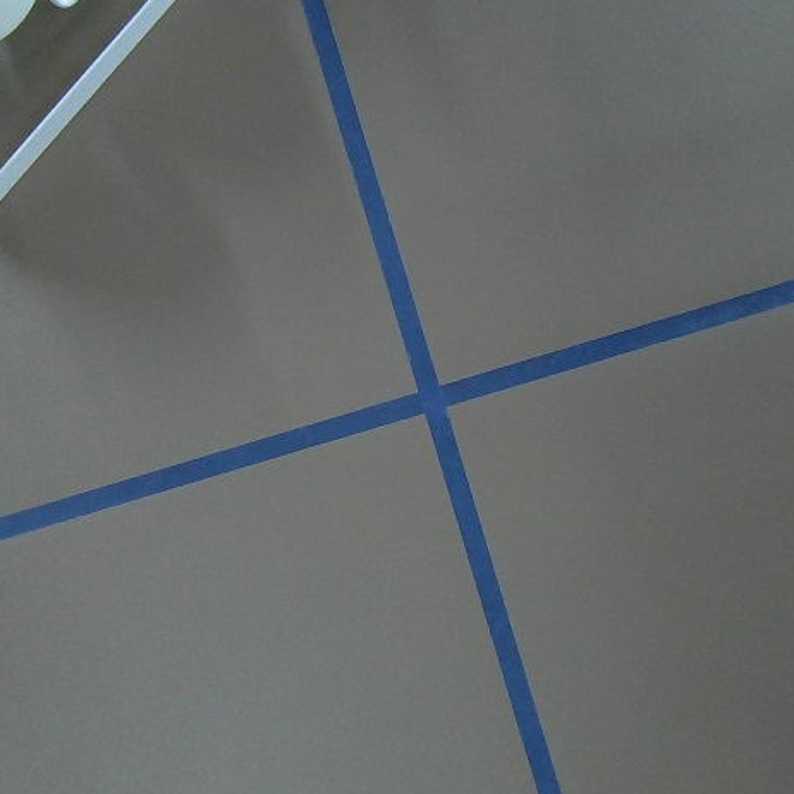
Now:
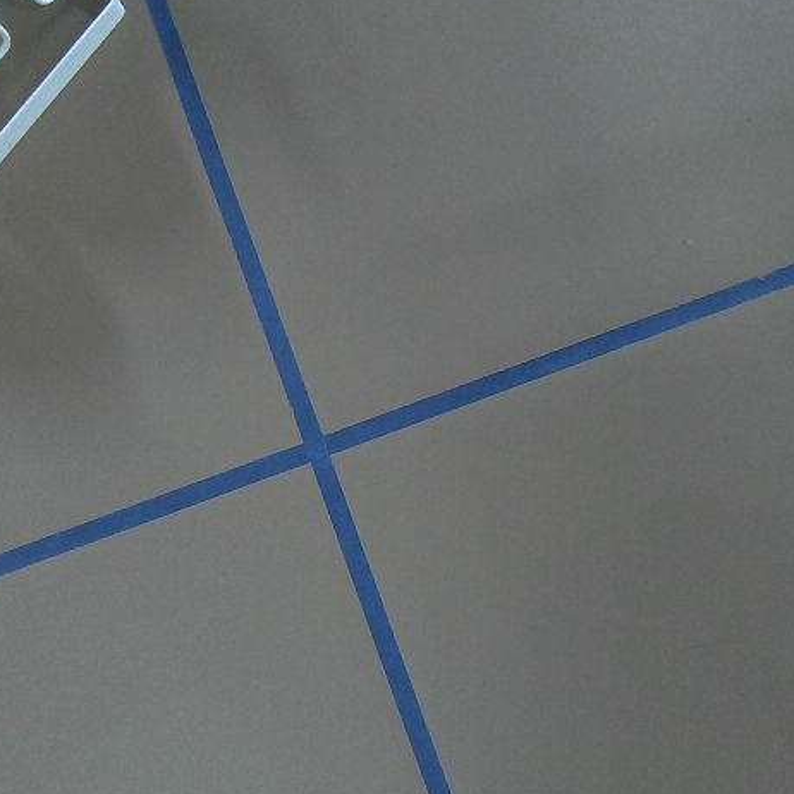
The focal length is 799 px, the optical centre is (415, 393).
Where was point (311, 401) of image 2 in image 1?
[430, 348]
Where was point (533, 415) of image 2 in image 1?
[669, 377]
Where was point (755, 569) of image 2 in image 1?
out of view
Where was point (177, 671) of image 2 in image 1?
[276, 621]
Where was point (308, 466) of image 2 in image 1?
[422, 417]
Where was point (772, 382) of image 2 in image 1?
out of view
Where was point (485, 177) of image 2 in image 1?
[633, 113]
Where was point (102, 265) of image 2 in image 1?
[214, 190]
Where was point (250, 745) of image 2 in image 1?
[347, 702]
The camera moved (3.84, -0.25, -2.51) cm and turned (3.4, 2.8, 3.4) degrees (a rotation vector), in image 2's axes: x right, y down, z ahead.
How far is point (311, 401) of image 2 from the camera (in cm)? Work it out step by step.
Match in image 1: (430, 348)
Lens distortion: small
Corrected for the turn = (430, 348) rotated by (-3.4, -2.8, -3.4) degrees = (390, 396)
Parallax in x = 390 - 311 = 79 px
Pixels from centre = 390 - 415 = -25 px
Depth = (focal length * move right - pixels from centre * move ahead) / parallax = (799 * 3.84 - (-25) * (-2.51)) / 79 = (3068.16 - 62.75) / 79 = 3005.41 / 79 = 38.0 cm
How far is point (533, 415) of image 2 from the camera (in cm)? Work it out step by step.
Match in image 1: (669, 377)
Lens distortion: small
Corrected for the turn = (669, 377) rotated by (-3.4, -2.8, -3.4) degrees = (627, 411)
Parallax in x = 627 - 533 = 94 px
Pixels from centre = 627 - 415 = 212 px
Depth = (focal length * move right - pixels from centre * move ahead) / parallax = (799 * 3.84 - 212 * (-2.51)) / 94 = (3068.16 - (-532.12)) / 94 = 3600.28 / 94 = 38.3 cm
